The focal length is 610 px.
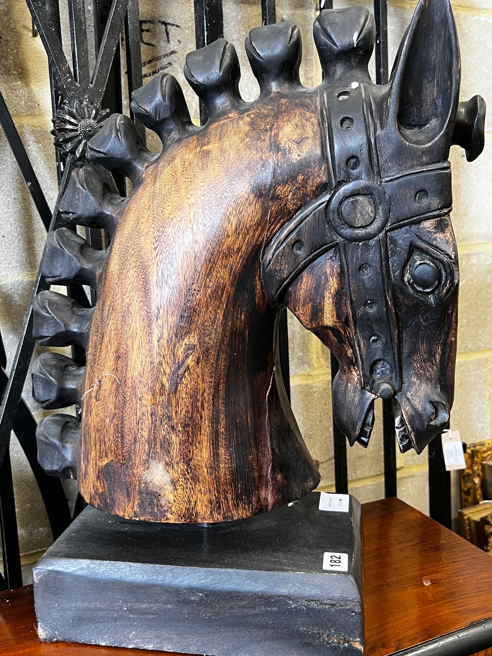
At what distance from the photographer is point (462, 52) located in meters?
1.17

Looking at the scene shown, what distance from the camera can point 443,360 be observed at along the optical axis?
0.52m

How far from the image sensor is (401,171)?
48cm

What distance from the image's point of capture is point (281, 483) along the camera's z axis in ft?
1.96

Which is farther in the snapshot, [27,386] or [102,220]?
[27,386]

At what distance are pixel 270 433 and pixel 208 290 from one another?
0.16 metres

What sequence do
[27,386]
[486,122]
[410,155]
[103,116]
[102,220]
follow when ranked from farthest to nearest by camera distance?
[486,122] > [27,386] > [103,116] > [102,220] > [410,155]

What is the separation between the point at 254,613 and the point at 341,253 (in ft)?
1.10

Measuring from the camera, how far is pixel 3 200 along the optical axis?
0.90 meters

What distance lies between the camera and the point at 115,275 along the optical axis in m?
0.57

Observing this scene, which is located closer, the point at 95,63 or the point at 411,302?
the point at 411,302

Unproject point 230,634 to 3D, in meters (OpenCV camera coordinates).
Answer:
(-0.01, 0.28, 0.57)

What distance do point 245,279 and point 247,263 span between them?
0.01 metres

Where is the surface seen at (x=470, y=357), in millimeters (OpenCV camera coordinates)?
(468, 62, 1280)

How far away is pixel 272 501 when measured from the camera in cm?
59

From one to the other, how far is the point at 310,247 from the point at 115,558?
35cm

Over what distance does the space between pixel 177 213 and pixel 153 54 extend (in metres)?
0.55

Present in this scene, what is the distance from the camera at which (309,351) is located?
113 cm

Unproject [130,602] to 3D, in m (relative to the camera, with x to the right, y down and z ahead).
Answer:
(-0.11, 0.26, 0.58)

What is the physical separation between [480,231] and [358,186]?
85 cm

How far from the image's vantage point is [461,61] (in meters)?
1.18

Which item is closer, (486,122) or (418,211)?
(418,211)

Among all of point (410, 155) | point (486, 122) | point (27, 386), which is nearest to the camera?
point (410, 155)
